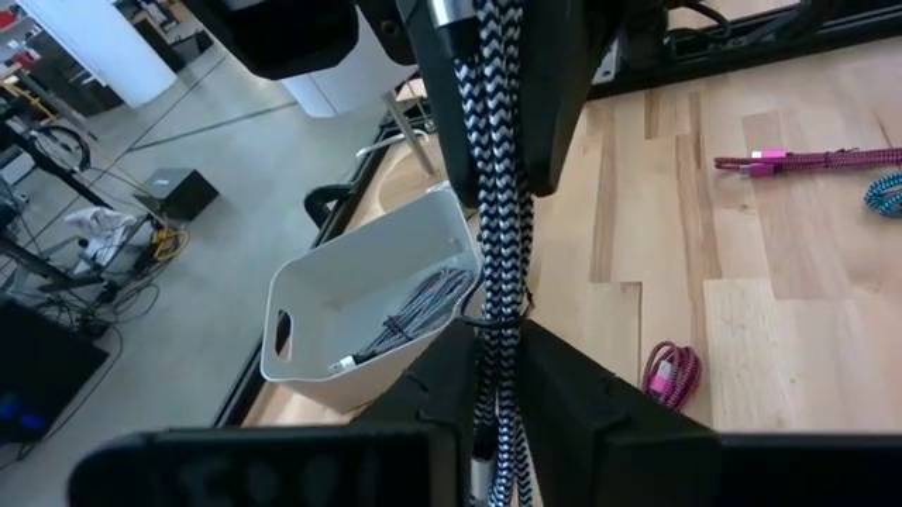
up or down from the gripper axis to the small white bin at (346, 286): Down
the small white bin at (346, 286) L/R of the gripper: Left
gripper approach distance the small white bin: 33 centimeters
